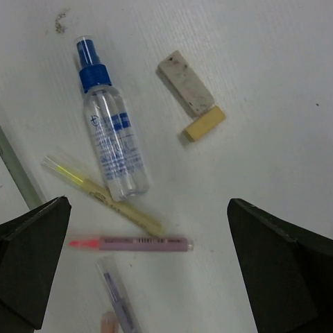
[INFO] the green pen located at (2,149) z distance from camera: 9in.
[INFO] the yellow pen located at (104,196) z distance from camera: 9in.
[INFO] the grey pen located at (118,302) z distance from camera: 9in.
